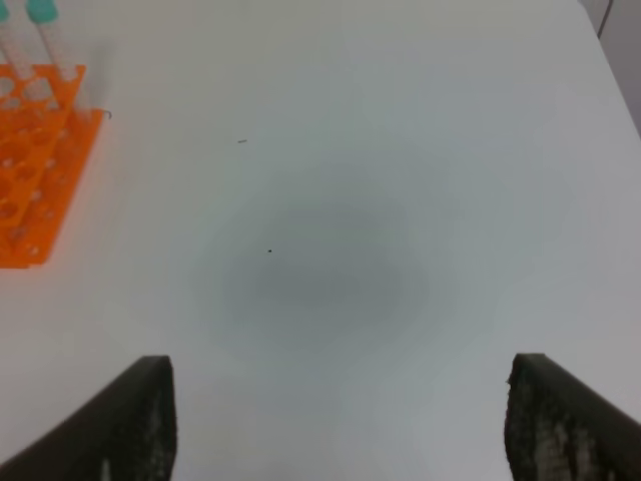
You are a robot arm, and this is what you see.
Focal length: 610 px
camera depth of the orange rack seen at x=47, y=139 ... 469 mm.
lateral gap from the jaws to the orange rack ... Left: 201 mm.
